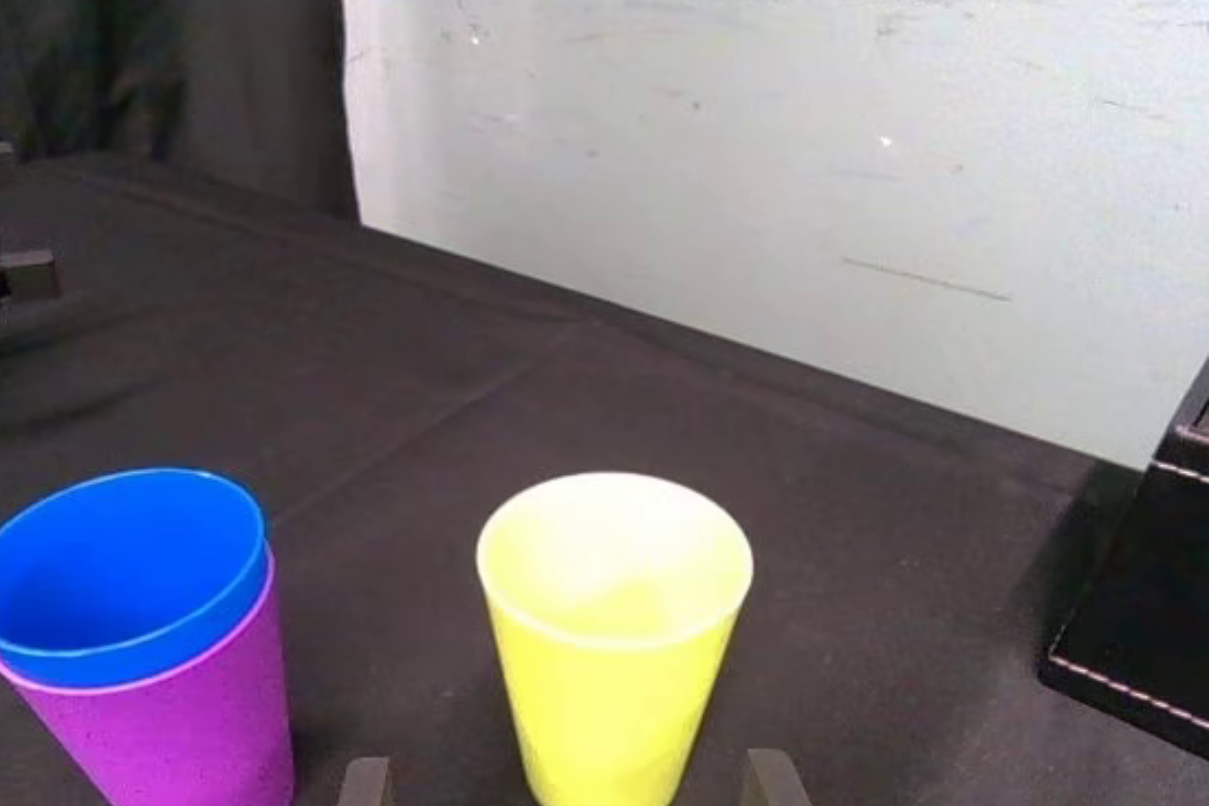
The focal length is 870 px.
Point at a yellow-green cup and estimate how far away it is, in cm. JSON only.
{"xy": [615, 573], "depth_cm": 23.7}
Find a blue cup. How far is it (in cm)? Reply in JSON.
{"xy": [124, 573], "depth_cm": 22.3}
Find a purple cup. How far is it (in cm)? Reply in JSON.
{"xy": [183, 745], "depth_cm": 19.0}
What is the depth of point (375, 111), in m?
0.932
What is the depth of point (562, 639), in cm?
17.9
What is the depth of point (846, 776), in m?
0.248
